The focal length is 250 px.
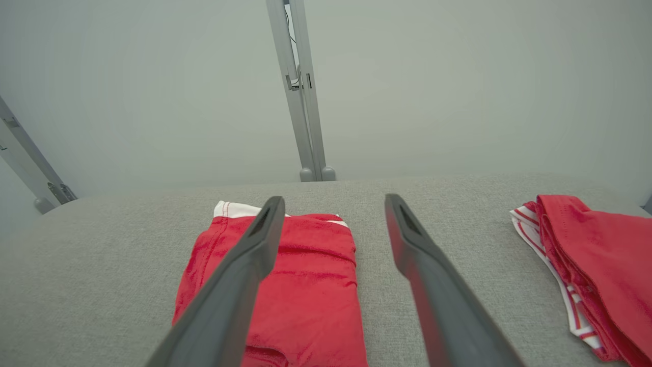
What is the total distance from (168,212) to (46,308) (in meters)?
0.185

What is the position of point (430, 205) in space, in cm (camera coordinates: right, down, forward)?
(14.7, 3.1, 34.9)

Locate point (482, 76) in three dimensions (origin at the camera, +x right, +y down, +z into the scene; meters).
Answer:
(0.357, -0.241, 0.561)

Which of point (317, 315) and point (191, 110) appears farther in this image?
point (191, 110)

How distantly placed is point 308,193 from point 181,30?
1.775ft

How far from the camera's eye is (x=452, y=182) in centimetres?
40.0

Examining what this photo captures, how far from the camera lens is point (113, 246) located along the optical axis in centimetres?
35.4

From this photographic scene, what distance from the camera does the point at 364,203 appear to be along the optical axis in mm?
372

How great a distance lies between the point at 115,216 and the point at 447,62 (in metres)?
0.730

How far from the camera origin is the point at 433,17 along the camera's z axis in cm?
51.7

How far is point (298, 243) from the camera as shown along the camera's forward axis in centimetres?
25.3

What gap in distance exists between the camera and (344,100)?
638 millimetres

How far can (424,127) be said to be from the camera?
644 mm

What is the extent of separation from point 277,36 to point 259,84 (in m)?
0.125

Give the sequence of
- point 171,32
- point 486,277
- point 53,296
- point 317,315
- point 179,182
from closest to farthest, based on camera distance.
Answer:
1. point 317,315
2. point 486,277
3. point 53,296
4. point 171,32
5. point 179,182

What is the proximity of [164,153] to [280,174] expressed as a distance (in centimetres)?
38.9

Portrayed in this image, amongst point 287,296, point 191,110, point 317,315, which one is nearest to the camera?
point 317,315

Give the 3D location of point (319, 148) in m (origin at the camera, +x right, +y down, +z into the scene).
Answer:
(-0.013, -0.097, 0.723)

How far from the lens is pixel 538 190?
1.180 feet

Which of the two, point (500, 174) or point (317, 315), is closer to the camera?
point (317, 315)

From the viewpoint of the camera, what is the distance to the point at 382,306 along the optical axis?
0.233 meters

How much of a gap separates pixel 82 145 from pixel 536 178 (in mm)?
1269
